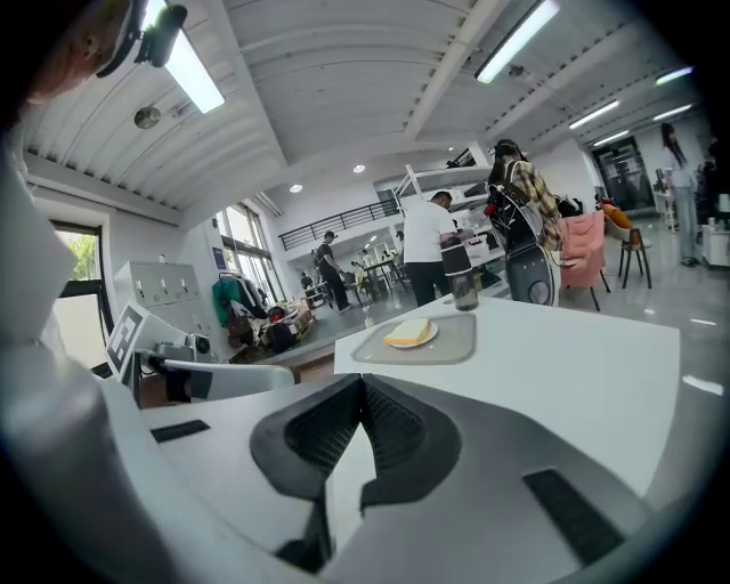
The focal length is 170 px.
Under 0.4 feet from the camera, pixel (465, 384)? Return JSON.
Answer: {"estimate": false}
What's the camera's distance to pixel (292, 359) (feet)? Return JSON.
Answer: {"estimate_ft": 7.3}
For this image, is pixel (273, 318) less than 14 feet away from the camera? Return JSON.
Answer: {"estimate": true}
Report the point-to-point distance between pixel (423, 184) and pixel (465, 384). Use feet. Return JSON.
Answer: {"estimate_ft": 8.1}
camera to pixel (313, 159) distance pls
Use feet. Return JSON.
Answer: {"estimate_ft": 6.7}
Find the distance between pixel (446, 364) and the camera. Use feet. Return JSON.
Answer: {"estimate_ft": 1.1}
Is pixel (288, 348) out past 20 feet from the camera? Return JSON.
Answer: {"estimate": false}
